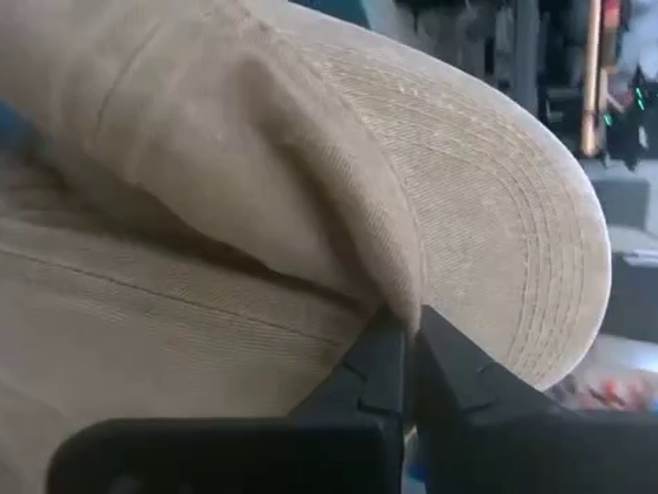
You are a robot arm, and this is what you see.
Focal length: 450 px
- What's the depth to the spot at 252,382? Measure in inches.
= 4.7
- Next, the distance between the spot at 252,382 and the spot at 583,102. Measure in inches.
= 114.1
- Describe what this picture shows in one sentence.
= A tan cap with a stitched brim fills most of the view, pinched between dark gripper fingers, with a blurry, cluttered room behind it.
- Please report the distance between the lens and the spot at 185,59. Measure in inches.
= 4.0
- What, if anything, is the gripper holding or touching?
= The gripper is holding a folded part of a tan cap.
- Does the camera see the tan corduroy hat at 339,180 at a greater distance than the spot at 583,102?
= No.
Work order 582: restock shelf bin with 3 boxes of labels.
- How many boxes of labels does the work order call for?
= 3 boxes
